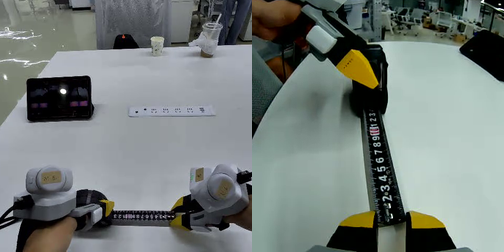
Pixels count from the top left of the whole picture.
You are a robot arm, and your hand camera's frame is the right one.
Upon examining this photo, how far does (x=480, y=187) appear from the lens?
0.422ft

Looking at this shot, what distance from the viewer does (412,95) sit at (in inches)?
9.50

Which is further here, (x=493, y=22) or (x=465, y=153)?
(x=493, y=22)

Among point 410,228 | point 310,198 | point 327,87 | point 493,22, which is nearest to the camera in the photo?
point 410,228

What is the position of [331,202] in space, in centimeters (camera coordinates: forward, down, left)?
(12.8, 7.0, 4.5)

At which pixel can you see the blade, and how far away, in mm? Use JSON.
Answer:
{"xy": [378, 169], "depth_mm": 135}

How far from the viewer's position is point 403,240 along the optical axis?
102mm

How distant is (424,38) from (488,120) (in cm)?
366.6

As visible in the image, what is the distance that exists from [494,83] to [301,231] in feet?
1.507

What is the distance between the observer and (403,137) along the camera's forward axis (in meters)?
0.181

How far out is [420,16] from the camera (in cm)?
306.0

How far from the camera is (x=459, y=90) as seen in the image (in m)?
0.257

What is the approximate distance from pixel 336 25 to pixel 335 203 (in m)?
0.229

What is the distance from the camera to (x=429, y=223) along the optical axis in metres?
0.079

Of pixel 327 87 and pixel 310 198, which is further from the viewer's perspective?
pixel 327 87

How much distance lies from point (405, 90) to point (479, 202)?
199 mm

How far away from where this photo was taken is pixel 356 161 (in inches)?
6.30

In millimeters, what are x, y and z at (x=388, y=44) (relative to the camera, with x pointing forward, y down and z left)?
(492, -289, -30)
